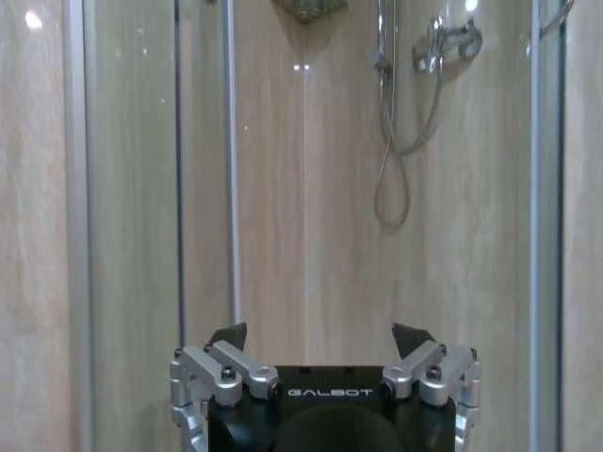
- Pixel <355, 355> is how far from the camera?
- approx. 1.176 m
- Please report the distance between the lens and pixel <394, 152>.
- approx. 1.093 m
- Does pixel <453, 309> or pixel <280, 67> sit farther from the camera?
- pixel <280, 67>
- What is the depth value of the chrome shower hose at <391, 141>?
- approx. 1.098 m
